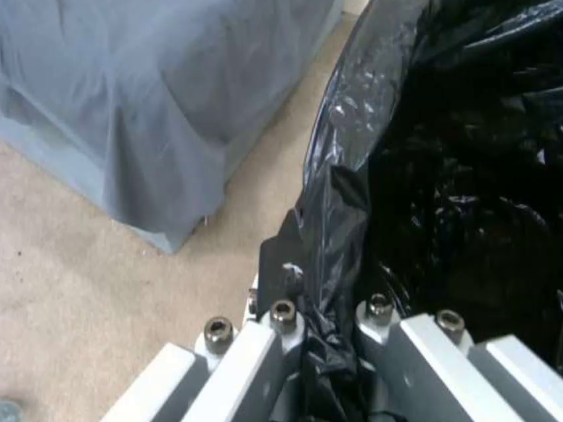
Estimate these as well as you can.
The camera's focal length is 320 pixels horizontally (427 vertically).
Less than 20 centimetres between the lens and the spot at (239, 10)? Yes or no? No.
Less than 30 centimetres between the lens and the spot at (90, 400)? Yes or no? No.
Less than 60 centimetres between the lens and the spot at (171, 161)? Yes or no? Yes.
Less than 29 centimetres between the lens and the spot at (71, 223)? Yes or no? No.
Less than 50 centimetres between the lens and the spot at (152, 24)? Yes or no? Yes.
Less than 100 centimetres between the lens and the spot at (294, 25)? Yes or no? Yes.
